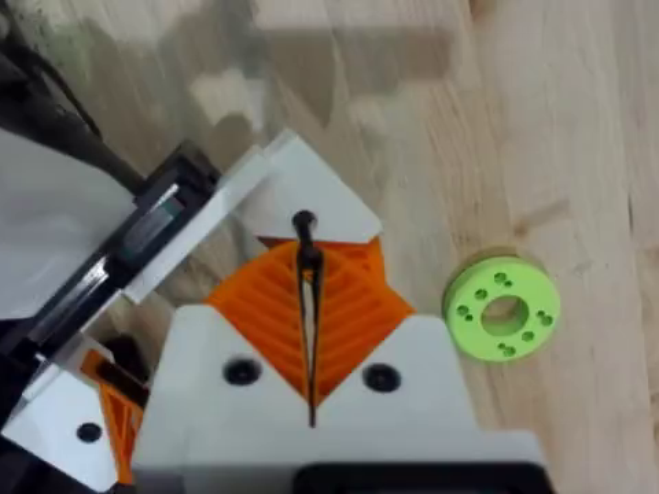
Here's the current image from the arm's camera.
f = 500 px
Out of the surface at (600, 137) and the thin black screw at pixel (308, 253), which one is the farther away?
The surface at (600, 137) lies farther out.
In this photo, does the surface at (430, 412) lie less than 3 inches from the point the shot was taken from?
nope
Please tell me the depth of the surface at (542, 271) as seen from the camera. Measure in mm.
The surface at (542, 271) sits about 407 millimeters away.
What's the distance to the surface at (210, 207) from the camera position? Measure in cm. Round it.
Approximately 17 centimeters.
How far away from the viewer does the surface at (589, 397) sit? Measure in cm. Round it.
Estimated at 45 centimeters.
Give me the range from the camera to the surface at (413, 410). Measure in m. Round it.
The depth is 0.11 meters.
